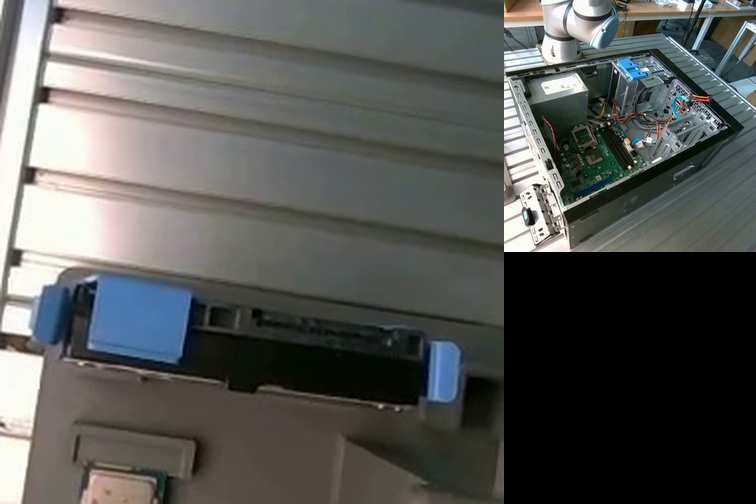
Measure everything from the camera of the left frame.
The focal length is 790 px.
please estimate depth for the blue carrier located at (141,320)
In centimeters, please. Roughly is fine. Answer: 21 centimeters
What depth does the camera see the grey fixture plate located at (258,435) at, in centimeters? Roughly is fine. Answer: 37 centimeters
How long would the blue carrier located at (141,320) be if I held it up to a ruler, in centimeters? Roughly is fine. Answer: 12 centimeters
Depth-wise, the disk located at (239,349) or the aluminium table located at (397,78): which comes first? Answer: the disk
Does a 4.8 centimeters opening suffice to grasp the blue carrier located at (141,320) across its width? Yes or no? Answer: yes
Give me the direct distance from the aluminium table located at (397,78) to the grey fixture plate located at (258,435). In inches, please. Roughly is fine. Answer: 7 inches
